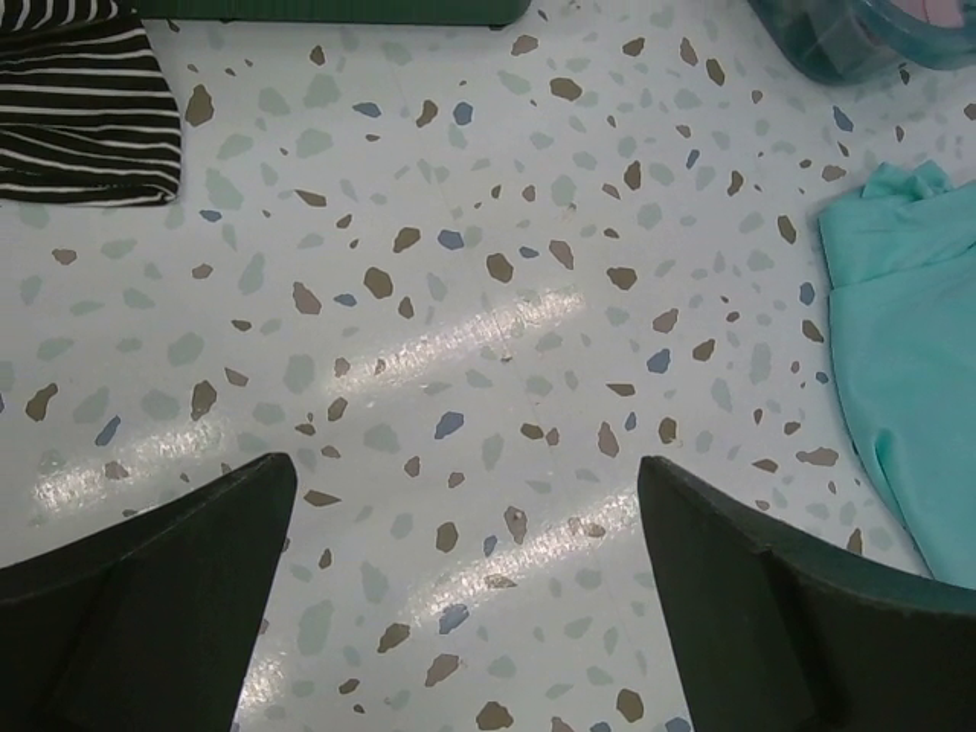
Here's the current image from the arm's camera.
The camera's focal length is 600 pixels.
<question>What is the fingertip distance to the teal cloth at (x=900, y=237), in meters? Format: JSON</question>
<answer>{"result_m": 0.372}</answer>
